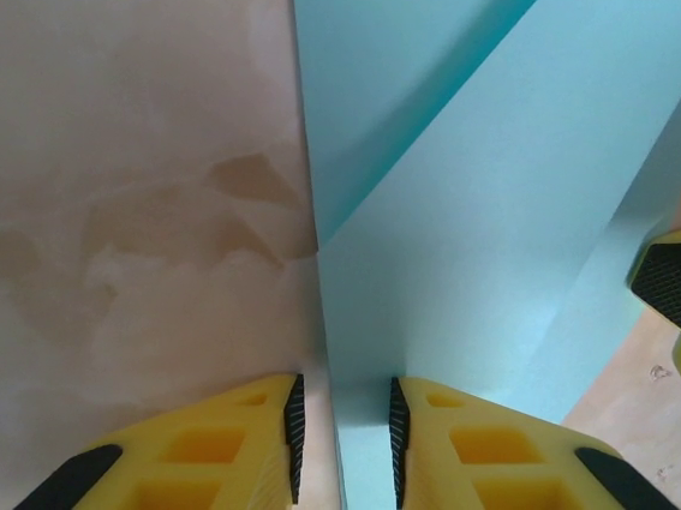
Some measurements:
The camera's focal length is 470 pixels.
1. left or right for the paper at (450, 273)
right
2. What forward distance along the tool axis separates the fingertips from the paper at (450, 273)?
approx. 1.3 cm
